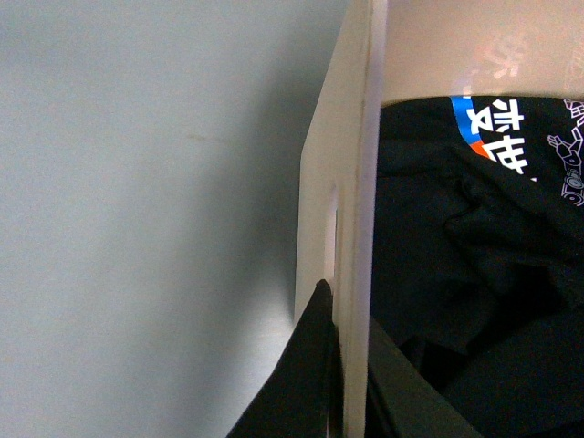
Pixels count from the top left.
**Question:** what depth is the spot at pixel (494, 117) at
I need it in millimetres. Leave out the unit.
**Answer:** 231

**Question:** what depth is the spot at pixel (490, 182) at
I need it in millimetres. Leave out the unit.
**Answer:** 236

**Question:** what depth is the spot at pixel (501, 157) at
I need it in millimetres. Leave out the unit.
**Answer:** 236

**Question:** what depth is the spot at pixel (20, 326) at
I need it in millimetres. Leave out the unit.
**Answer:** 246

**Question:** what depth is the spot at pixel (494, 95) at
I need it in millimetres. Leave out the unit.
**Answer:** 229

**Question:** what depth is the spot at pixel (464, 268) at
I need it in millimetres. Leave out the unit.
**Answer:** 233

